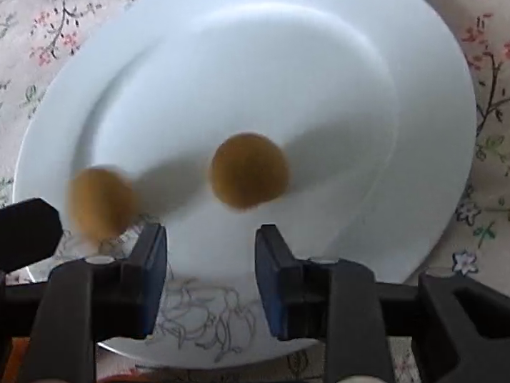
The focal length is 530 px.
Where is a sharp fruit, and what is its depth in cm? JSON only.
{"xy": [248, 170], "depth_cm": 19.5}
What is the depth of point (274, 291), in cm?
10.1
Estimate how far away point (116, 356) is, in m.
0.183
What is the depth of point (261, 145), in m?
0.199
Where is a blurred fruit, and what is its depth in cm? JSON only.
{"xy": [101, 203], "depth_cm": 20.0}
